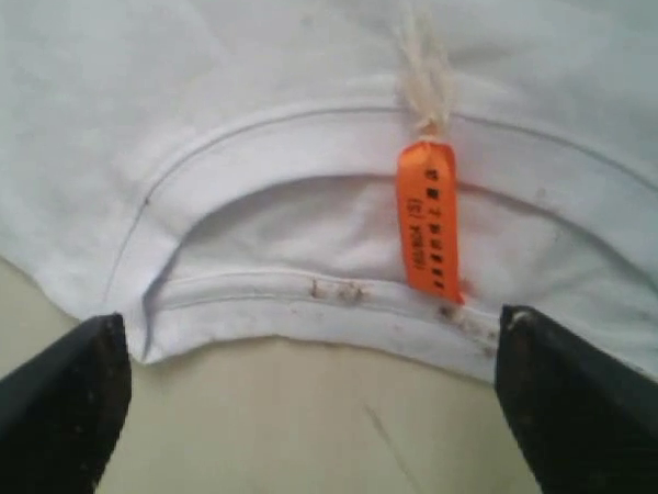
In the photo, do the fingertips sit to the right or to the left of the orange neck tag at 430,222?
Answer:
Left
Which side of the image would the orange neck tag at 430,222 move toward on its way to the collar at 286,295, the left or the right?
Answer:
Left
